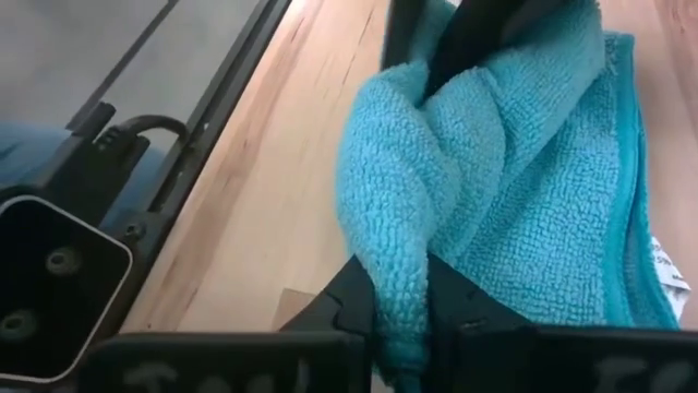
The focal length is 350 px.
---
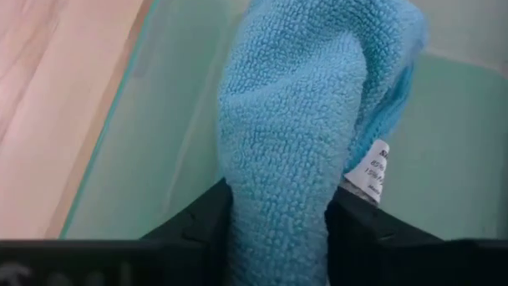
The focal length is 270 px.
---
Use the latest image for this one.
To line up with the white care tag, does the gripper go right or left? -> Right
